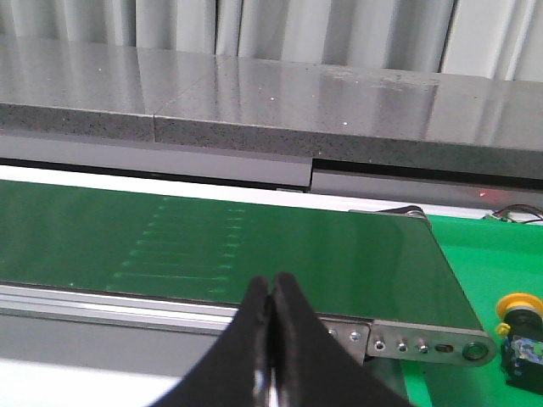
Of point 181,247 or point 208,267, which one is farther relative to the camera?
point 181,247

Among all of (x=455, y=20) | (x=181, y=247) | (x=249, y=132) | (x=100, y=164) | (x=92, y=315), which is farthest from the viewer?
(x=455, y=20)

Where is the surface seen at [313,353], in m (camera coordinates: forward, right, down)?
(0.075, 0.008, 0.029)

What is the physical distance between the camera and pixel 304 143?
1.844 feet

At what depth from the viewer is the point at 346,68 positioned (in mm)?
1060

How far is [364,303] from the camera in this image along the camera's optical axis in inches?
11.37

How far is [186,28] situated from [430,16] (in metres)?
0.618

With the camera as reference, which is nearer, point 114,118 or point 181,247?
point 181,247

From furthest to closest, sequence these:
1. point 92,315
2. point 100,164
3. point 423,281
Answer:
1. point 100,164
2. point 423,281
3. point 92,315

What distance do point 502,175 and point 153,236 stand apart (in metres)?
0.463

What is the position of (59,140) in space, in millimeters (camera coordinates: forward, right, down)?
(592, -294, -75)

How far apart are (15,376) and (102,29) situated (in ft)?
3.334

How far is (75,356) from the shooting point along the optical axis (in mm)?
321

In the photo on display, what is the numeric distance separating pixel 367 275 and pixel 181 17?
941 mm

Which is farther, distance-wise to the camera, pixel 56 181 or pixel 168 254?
pixel 56 181

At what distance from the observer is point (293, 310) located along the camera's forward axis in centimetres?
9.1

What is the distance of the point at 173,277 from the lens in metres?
0.301

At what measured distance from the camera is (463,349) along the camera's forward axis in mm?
274

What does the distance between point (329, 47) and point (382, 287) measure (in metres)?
0.878

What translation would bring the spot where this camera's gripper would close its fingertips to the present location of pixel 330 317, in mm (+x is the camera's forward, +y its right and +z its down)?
(160, 38, 50)

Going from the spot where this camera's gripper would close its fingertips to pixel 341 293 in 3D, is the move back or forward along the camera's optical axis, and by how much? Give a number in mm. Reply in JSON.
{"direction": "forward", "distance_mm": 180}

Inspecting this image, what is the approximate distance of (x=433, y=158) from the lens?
557 millimetres

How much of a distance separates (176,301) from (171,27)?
0.972m

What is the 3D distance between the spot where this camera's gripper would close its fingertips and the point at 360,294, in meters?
0.196

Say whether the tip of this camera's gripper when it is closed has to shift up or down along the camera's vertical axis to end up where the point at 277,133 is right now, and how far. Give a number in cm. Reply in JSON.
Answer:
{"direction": "up", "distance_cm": 11.2}

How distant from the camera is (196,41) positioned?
42.15 inches

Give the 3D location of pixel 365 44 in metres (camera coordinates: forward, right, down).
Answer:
(1.069, 0.245, -0.380)
